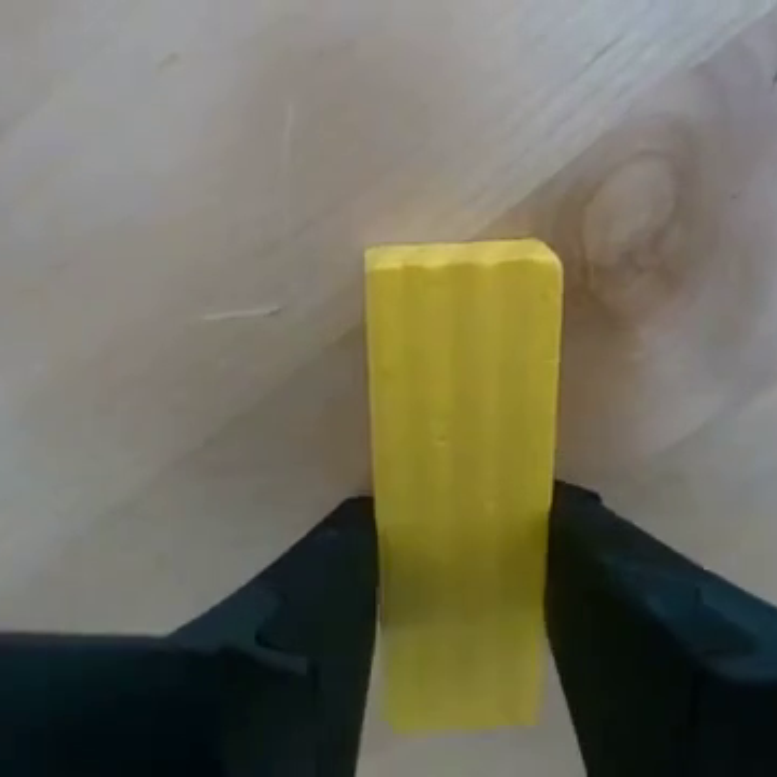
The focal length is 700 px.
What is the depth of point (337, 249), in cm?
9.3
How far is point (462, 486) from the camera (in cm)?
9.2
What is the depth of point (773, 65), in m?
0.088
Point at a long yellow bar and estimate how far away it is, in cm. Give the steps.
Location: (460, 294)
Edges: (374, 485), (551, 485)
Size in pixels = 551 − 374 = 177 px
Physical size ≈ 2.3 cm
Depth = focal length × physical size / size in pixels = 700 × 2.3 / 177 = 9.1 cm
